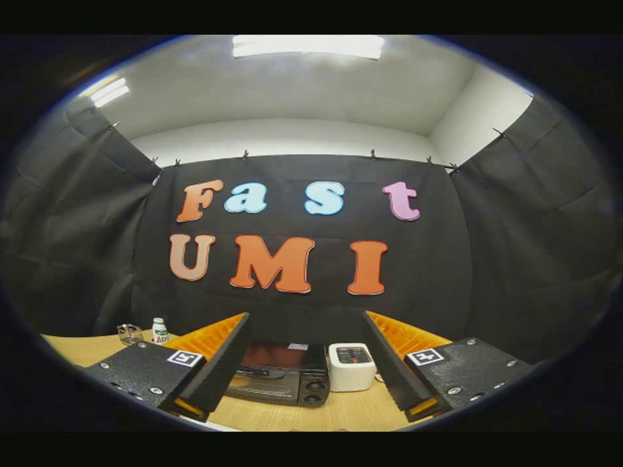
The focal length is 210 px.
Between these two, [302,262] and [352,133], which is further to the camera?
[352,133]

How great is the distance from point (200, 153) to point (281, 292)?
163.7 centimetres

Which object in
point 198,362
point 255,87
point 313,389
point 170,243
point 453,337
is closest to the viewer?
point 198,362

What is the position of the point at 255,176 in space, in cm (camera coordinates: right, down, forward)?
(-30.8, -36.3, 110.8)

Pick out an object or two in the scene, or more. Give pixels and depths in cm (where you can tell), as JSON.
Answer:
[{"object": "small clear container", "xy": [130, 333]}, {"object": "white bottle", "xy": [159, 330], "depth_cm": 50.4}, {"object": "wooden table", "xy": [342, 415]}, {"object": "small white appliance", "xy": [351, 366], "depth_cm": 43.2}, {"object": "black toaster oven", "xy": [282, 375]}]

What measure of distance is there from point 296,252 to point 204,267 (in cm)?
47.4

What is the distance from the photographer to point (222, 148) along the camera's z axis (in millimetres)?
1666

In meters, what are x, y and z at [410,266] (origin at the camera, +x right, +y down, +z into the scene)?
(0.476, 0.179, 0.929)

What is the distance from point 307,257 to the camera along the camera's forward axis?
0.953m

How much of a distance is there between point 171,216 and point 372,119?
2119mm

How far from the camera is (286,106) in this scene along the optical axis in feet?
5.717

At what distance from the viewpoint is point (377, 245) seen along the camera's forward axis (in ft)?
3.164

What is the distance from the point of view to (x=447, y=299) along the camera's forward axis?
0.850 metres

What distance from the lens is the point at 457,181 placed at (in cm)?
106.5

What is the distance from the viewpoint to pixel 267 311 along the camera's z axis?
88.2 cm

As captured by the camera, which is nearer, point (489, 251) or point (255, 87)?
point (489, 251)

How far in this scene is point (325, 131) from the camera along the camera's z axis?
1.803 metres

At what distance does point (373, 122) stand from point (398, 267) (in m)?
1.879
